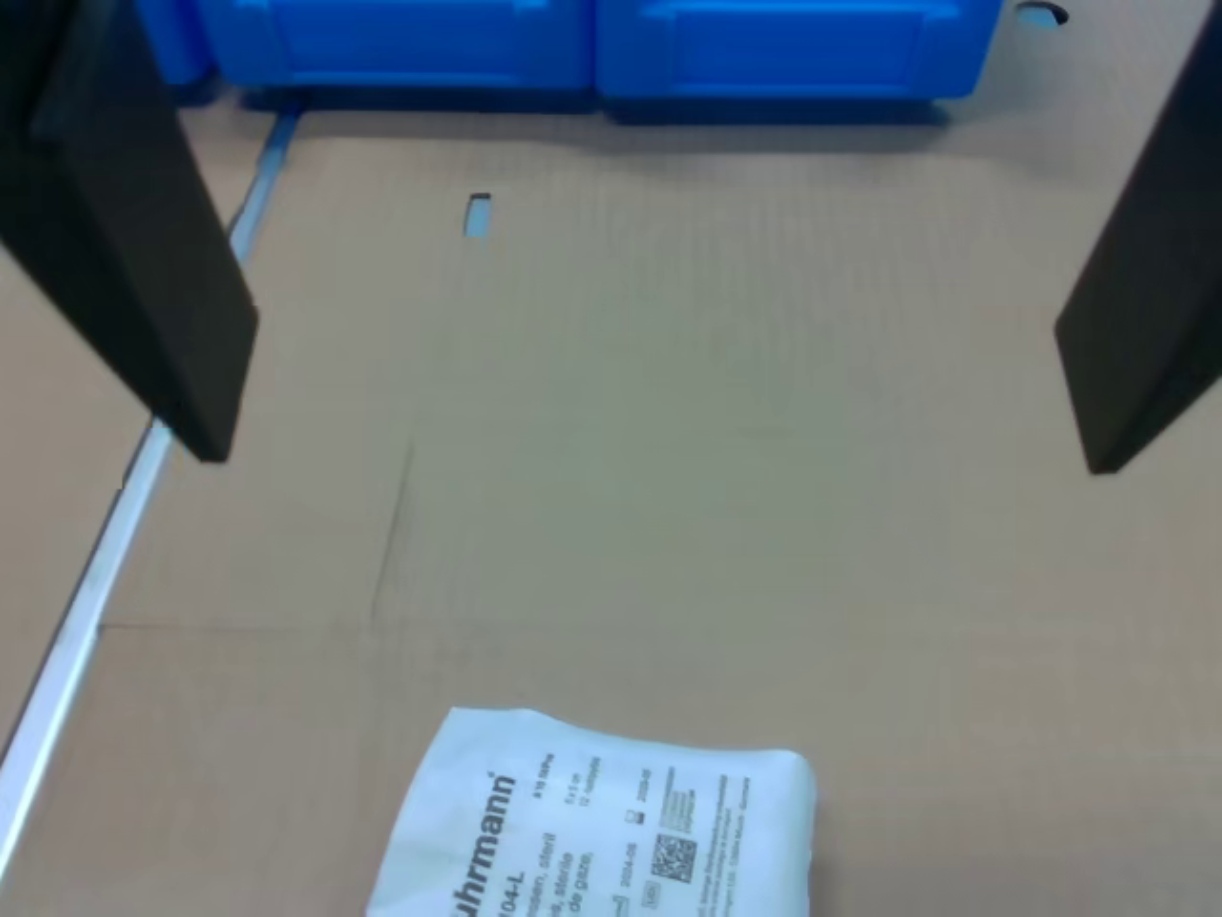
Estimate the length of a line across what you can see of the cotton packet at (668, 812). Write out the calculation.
Actual span ≈ 8.7 cm
Opposite edges: (400, 812), (814, 812)
Span in the image = 814 - 400 = 414 px
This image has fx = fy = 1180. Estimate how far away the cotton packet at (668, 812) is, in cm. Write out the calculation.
Depth = focal length · actual span / span in the image = 1180 · 8.7 / 414 = 24.8 cm
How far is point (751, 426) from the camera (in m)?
0.368
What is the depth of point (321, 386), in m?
0.380
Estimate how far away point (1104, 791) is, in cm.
28.6
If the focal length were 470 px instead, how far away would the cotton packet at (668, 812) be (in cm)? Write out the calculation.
Depth = focal length · actual span / span in the image = 470 · 8.7 / 414 = 9.9 cm
